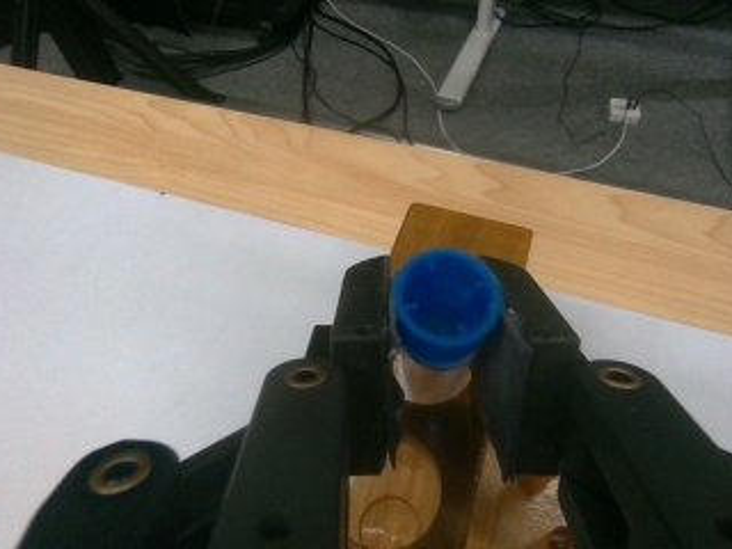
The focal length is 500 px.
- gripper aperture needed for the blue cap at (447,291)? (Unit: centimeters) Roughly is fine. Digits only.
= 2
